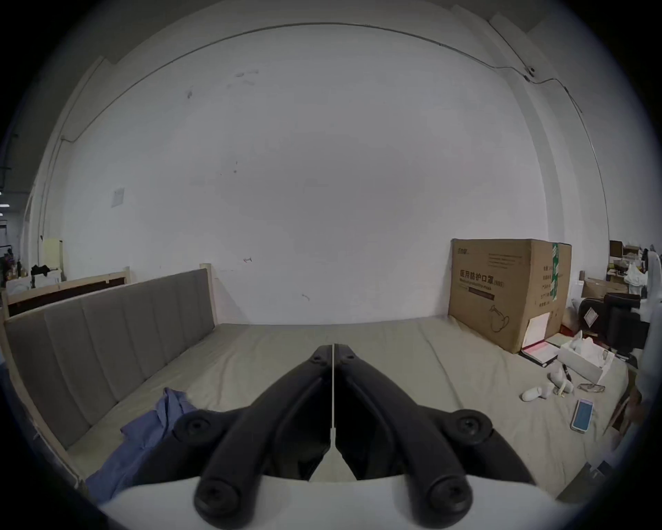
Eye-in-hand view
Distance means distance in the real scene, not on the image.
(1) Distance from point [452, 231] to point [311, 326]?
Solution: 106.1 cm
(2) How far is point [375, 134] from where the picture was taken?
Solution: 101.9 cm
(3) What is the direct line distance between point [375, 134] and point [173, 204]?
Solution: 141.5 cm
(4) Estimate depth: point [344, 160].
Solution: 103.5 cm
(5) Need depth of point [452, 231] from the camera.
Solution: 109.2 cm
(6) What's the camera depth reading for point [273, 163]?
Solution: 102.3 cm
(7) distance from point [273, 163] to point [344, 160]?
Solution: 41.3 cm
